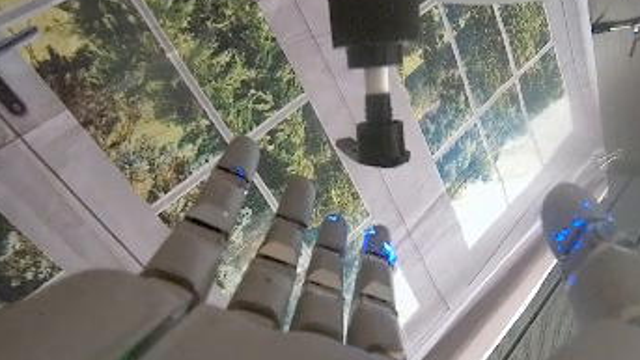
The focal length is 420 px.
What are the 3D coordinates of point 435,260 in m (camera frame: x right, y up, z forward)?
(0.205, -0.131, 0.703)

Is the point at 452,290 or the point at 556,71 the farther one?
the point at 556,71

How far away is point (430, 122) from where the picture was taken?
26.40 inches

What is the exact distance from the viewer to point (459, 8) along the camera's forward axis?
0.680m

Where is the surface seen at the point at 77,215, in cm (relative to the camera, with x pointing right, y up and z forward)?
(-23.8, -3.7, 46.2)

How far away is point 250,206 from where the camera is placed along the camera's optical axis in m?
0.545

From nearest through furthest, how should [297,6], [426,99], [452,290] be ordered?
[297,6] → [426,99] → [452,290]

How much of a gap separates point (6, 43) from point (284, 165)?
0.276 m

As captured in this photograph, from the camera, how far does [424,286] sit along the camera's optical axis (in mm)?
696

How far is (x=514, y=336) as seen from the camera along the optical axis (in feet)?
4.808

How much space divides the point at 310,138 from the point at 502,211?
43.2cm

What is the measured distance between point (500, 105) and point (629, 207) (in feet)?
4.668

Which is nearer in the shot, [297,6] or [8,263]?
[8,263]

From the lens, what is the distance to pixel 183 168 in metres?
0.507

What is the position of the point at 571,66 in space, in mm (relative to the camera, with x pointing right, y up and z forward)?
(532, 222, 837)

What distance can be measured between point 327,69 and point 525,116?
0.438 metres

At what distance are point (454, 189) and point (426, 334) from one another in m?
0.247

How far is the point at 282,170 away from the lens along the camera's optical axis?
561 millimetres

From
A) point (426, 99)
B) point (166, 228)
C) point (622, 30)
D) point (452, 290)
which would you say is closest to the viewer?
point (166, 228)

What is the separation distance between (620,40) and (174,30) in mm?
1902

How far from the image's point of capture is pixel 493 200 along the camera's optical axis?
29.92 inches

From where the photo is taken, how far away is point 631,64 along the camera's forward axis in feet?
5.500

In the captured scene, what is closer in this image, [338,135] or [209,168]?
[209,168]
